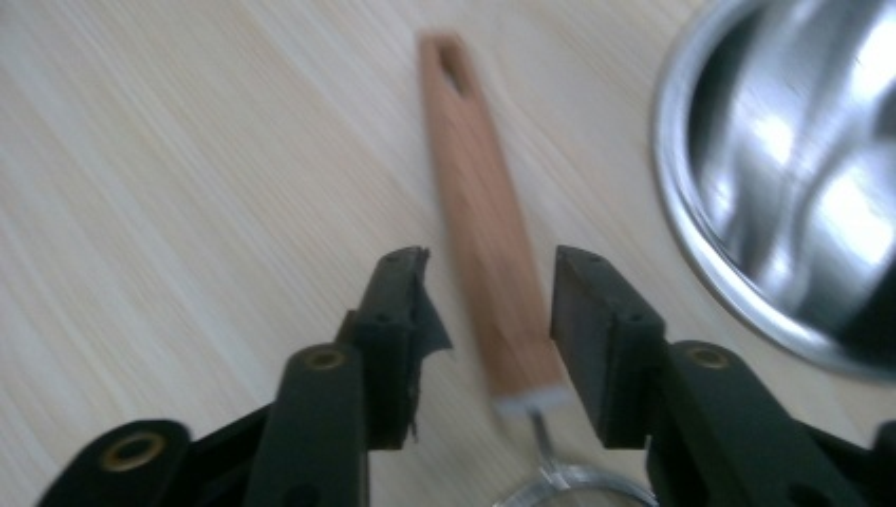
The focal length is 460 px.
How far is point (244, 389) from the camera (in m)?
0.145
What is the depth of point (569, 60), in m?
0.155
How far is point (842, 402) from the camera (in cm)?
14.4
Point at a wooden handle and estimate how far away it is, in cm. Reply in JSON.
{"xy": [480, 243], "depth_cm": 14.5}
